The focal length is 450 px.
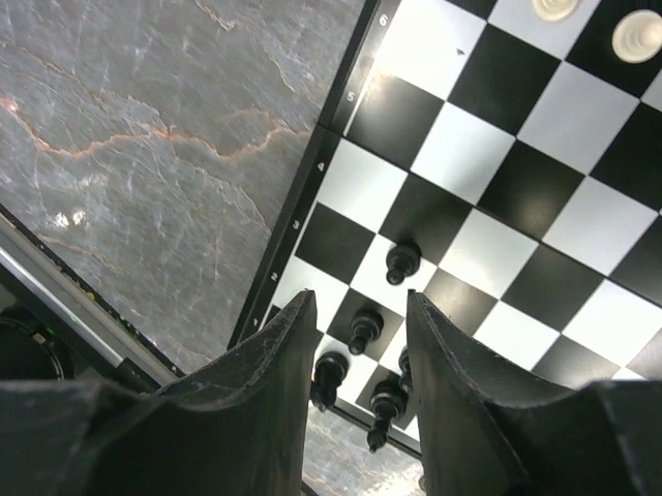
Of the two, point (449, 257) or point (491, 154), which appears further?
point (449, 257)

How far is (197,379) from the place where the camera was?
0.080 meters

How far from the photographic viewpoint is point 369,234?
20.6 cm

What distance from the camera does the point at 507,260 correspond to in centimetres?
19.0

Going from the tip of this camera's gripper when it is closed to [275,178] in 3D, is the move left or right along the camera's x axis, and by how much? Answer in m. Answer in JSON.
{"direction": "left", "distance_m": 0.038}

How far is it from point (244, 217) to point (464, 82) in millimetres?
132

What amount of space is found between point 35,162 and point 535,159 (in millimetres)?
275

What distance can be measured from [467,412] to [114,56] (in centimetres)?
24.7

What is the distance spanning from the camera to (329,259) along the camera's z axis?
218 millimetres

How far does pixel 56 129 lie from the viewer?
261mm

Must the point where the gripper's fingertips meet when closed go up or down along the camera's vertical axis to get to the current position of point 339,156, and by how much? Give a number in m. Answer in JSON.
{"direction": "up", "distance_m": 0.058}

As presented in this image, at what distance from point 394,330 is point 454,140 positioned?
96mm

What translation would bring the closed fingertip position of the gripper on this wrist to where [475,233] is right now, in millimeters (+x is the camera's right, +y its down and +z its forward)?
(53, -24, 41)

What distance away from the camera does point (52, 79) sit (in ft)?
0.821

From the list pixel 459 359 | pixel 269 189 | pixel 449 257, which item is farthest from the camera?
pixel 269 189

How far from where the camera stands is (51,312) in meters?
0.313

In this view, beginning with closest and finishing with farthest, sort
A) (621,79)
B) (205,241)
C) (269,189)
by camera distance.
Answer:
1. (621,79)
2. (269,189)
3. (205,241)

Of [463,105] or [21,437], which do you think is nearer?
[21,437]

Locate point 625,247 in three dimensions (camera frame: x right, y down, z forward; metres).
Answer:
(0.121, 0.000, 0.172)

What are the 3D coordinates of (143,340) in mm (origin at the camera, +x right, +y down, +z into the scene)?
(-124, 61, 305)

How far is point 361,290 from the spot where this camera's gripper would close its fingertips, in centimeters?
6.9

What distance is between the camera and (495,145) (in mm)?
175

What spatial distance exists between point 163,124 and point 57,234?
0.368 ft

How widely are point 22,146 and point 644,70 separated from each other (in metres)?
0.317

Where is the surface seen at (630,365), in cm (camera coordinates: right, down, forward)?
(13.5, 5.3, 18.9)

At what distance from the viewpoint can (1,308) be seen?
0.316 meters

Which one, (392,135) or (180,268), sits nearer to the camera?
(392,135)
